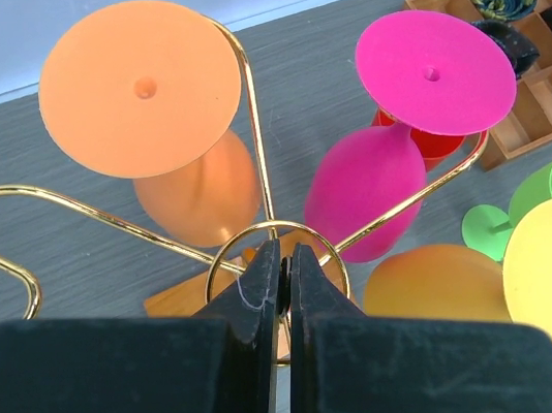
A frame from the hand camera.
Query: How much greater is the camera distance to the point at (489, 181) than to the point at (390, 189)? Give it in centimetres. Reply in plain English.
Result: 28.6 centimeters more distance.
Query: So how far away from us is the point at (421, 118) in this picture? Give it in centimetres. Reply in plain English.
Result: It's roughly 17.0 centimeters from the lens.
Query: Could you estimate how far the point at (97, 176) is from the camera? Give it in centimetres. Reply in plain English.
Result: 49.6 centimeters, roughly.
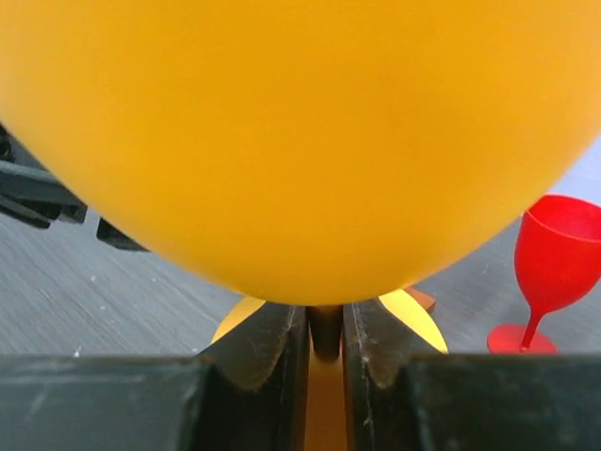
Query: So how far away from us is the point at (8, 333) in this picture? Give it in centimetres. Reply in plain English.
Result: It's roughly 50.4 centimeters from the lens.
Query: Could you estimate how far the point at (519, 345) is from the camera? Give it in centimetres. Reply in plain English.
Result: 50.6 centimeters, roughly.
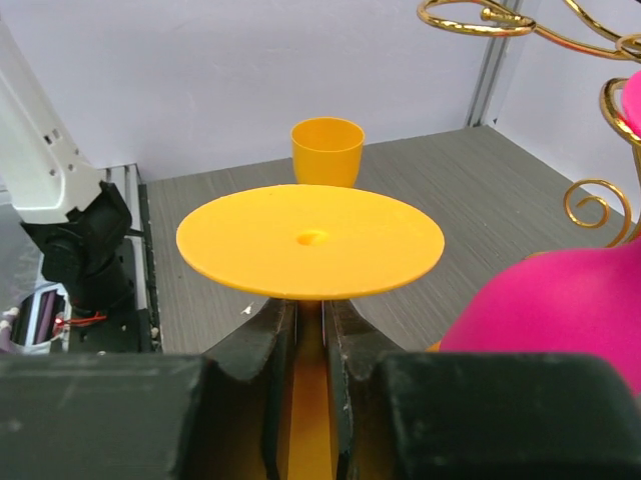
Query: So how far away from us is the point at (454, 153) in this picture? Give it in centimetres. Reply in plain English.
Result: It's roughly 75.3 centimeters from the lens.
Query: Could you estimate how far the point at (473, 233) is from the camera? Give it in centimetres. Reply in plain English.
Result: 57.9 centimeters, roughly.
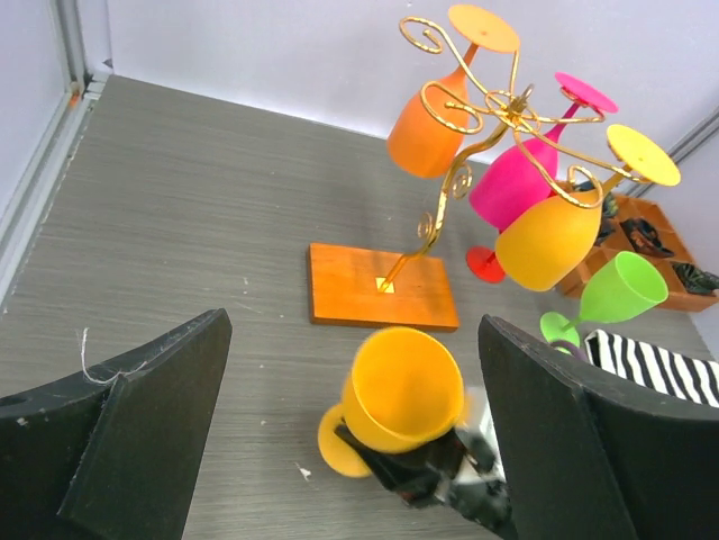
Query: So how far away from us is the point at (144, 452) in this picture? Give it in centimetres. Reply in plain English.
Result: It's roughly 9.1 centimeters from the lens.
Query: Could you estimate how far the point at (515, 243) is from the camera? Give it in centimetres. Reply in plain English.
Result: 47.1 centimeters, roughly.
